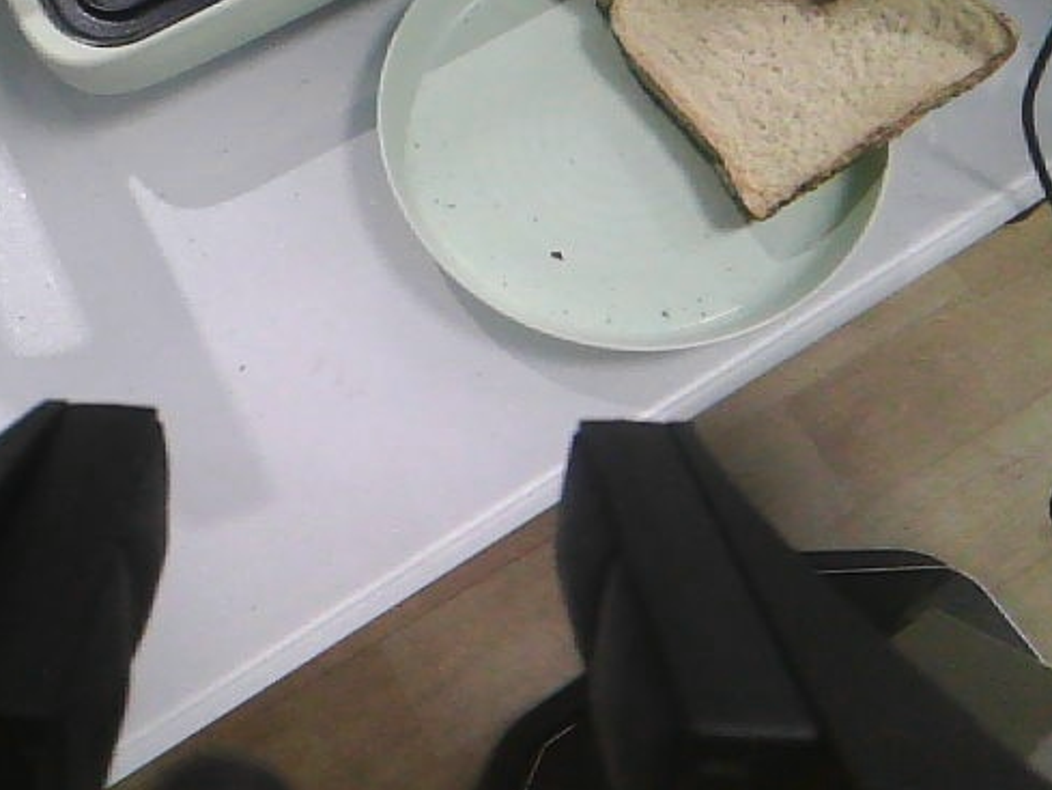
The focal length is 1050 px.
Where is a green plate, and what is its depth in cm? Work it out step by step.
Position in the image: (549, 184)
Opposite edges: (415, 2), (785, 310)
Size in pixels = sqrt((785 - 415)**2 + (310 - 2)**2) = 481 px
Actual size ~ 17.8 cm
Distance from the camera = focal length * actual size / size in pixels = 1050 * 17.8 / 481 = 38.9 cm
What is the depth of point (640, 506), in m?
0.096
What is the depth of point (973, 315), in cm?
113.5
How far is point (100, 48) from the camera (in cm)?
36.5
